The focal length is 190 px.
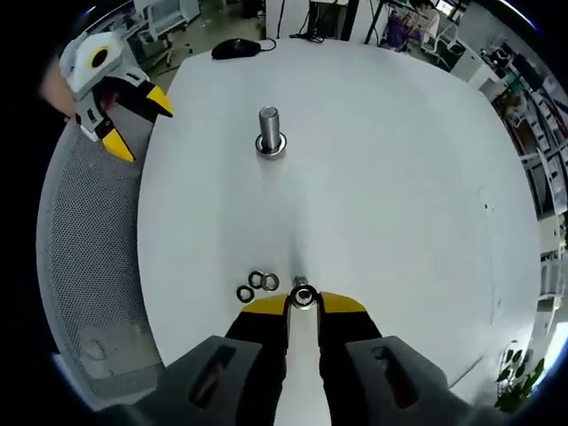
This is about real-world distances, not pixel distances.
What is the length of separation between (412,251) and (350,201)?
0.105 meters

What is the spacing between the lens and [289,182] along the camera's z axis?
21.4 cm

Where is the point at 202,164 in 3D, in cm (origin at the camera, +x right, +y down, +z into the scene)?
(-12.0, -6.2, 21.6)

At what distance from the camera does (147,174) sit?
20.9cm

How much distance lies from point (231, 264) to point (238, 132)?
6.65 inches

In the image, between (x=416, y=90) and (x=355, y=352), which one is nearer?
(x=355, y=352)

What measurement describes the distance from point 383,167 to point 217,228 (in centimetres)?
22.2

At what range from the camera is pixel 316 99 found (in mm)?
253

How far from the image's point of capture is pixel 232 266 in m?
0.187

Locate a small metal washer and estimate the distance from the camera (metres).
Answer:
[303,297], 0.124 metres

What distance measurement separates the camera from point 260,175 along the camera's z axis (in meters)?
0.215

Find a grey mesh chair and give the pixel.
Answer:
(89, 266)

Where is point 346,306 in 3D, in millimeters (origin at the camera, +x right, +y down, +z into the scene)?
(27, 50, 88)

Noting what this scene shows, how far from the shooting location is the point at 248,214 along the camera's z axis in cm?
20.2

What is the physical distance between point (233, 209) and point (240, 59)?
1.095ft

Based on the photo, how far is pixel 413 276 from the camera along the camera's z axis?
19.3 cm

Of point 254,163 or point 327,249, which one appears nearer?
point 327,249

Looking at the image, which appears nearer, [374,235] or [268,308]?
[268,308]

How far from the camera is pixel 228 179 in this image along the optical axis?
0.212m
